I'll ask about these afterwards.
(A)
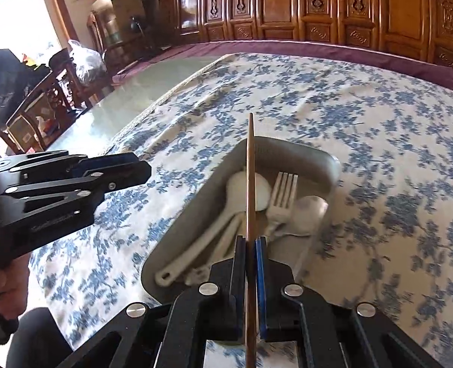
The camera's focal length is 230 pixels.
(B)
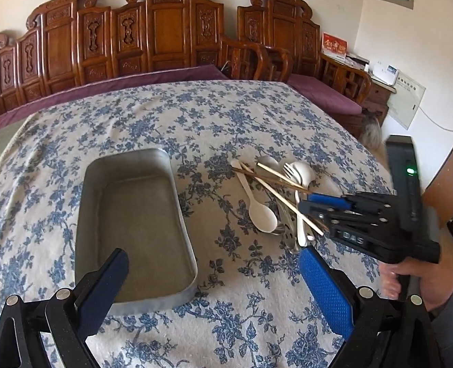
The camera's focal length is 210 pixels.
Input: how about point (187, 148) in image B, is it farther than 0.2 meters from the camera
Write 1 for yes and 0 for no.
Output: 1
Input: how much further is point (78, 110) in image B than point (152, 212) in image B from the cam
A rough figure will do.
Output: 0.20 meters.
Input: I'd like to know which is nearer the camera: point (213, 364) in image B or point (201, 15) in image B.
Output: Point (213, 364) in image B.
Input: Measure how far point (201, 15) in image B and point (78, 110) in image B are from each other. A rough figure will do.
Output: 1.03 meters.
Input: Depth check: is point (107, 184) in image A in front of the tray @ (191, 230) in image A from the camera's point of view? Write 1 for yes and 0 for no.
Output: 1
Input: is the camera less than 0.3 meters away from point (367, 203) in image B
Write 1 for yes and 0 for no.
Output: 1
